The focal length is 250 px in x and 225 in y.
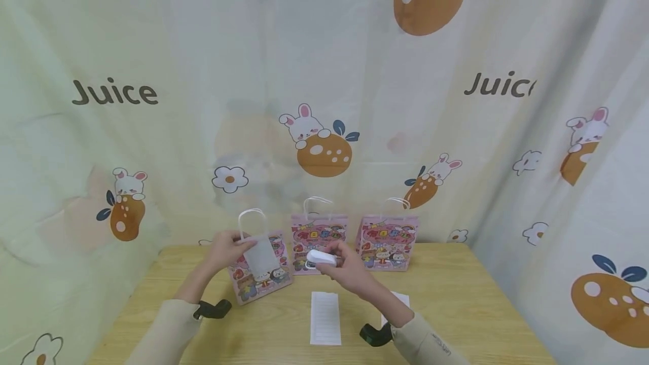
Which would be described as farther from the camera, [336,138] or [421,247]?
[421,247]

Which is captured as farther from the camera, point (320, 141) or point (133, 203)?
point (133, 203)

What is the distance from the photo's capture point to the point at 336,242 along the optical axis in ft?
1.648

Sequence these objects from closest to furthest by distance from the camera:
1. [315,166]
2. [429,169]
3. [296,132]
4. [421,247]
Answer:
[296,132] → [315,166] → [429,169] → [421,247]

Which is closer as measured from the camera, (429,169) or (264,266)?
(264,266)

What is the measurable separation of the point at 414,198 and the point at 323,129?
389 mm

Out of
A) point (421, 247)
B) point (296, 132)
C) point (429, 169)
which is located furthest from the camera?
point (421, 247)

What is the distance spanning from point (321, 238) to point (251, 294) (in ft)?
0.787

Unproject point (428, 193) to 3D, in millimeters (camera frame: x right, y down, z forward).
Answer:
(349, 36, 755)

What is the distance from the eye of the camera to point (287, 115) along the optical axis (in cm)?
54.3

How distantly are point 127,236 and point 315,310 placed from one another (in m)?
0.521

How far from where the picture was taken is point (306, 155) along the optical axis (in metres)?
0.605

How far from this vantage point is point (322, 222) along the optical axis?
2.101 feet

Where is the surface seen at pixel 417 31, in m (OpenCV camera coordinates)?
(0.196, -0.319, 0.472)

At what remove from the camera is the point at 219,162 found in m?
0.615

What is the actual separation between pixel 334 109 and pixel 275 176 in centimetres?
24.2

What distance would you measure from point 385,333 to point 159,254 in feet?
2.326

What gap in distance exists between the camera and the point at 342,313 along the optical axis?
2.034ft

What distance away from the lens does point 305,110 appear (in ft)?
1.761

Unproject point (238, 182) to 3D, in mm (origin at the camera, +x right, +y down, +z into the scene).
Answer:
(-198, -1, 658)

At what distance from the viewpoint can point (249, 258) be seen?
0.610m

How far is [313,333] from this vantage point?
1.915 feet

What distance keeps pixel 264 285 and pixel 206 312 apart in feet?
0.703
